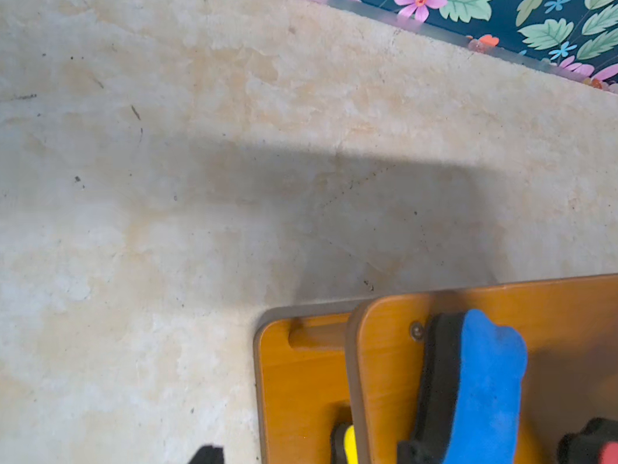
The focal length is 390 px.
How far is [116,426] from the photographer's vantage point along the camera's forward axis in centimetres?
23.8

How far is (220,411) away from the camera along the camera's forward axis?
0.864ft

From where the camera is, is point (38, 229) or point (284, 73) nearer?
point (38, 229)

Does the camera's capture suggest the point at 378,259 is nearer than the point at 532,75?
Yes

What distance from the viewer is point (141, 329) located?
0.257 metres

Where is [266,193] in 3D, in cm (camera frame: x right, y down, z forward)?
(-3.5, -2.8, 31.8)

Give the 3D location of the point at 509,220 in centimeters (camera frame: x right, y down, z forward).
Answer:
(22.7, -1.1, 43.6)

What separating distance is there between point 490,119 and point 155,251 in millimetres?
399

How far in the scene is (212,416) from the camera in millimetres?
261

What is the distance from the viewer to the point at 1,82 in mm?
262

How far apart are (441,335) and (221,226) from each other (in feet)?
0.613

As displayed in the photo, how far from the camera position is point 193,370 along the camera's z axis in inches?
10.36

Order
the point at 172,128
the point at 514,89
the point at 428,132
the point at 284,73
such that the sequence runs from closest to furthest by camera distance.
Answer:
the point at 172,128 < the point at 284,73 < the point at 428,132 < the point at 514,89

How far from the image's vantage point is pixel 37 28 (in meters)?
0.280

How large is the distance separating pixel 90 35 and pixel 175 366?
9.14 inches

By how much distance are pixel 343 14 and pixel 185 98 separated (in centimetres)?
19.4

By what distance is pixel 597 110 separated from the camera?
1.876ft

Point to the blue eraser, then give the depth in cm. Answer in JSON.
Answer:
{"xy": [480, 403], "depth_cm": 14.7}
